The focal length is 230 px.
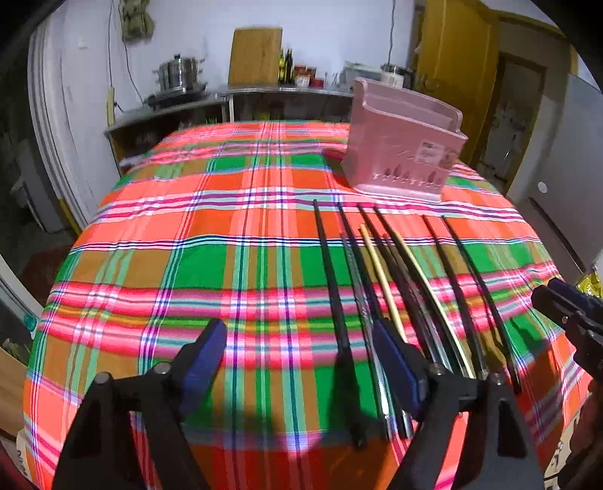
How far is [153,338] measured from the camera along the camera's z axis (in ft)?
0.444

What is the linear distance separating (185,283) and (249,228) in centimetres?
7.9

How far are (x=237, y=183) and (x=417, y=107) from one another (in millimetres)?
257

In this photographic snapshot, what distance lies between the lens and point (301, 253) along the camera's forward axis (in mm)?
203

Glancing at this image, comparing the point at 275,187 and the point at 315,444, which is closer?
the point at 315,444

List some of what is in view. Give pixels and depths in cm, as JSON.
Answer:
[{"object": "pink utensil holder", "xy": [403, 147], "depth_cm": 23.2}, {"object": "plaid tablecloth", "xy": [189, 226], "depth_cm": 21.3}]

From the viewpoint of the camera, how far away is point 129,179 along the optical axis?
283 mm

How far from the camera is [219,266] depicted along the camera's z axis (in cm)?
18.5

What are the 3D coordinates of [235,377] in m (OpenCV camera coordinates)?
(-0.039, 0.074, 0.127)

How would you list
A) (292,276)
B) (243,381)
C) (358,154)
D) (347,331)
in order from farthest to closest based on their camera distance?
(358,154) > (292,276) > (347,331) > (243,381)

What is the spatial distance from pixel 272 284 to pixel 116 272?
0.152 meters

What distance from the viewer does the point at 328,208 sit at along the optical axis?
248 mm

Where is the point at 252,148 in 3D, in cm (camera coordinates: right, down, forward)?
(-7.4, -18.1, 34.5)

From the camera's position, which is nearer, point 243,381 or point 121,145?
point 243,381

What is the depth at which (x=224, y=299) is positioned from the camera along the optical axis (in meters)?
0.167

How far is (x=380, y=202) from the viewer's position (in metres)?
0.265

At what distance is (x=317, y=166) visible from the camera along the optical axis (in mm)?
306

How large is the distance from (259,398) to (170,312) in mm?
91
